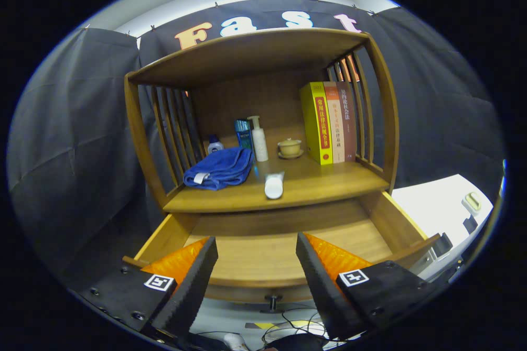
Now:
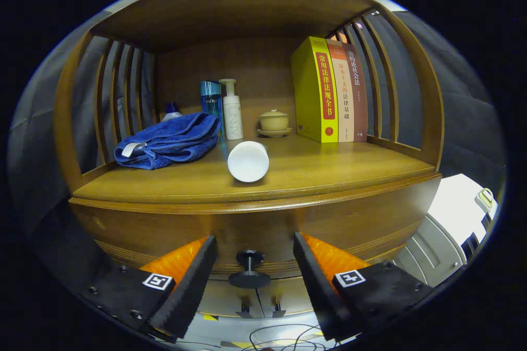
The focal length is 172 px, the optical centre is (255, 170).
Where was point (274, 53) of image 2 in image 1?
[288, 90]
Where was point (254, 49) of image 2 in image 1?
[270, 88]
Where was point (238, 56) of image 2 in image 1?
[257, 97]
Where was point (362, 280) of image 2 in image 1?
on the gripper
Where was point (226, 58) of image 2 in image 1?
[247, 100]
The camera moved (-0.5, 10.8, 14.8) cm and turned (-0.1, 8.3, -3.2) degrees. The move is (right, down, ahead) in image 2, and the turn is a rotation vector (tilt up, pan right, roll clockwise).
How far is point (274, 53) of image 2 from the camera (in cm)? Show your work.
Same point in image 1: (288, 90)
Lens distortion: too large to triangulate
Depth by eye ≈ 43.9 cm
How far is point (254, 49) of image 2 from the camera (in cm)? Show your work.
Same point in image 1: (270, 88)
Lens distortion: too large to triangulate
Depth by eye ≈ 42.9 cm
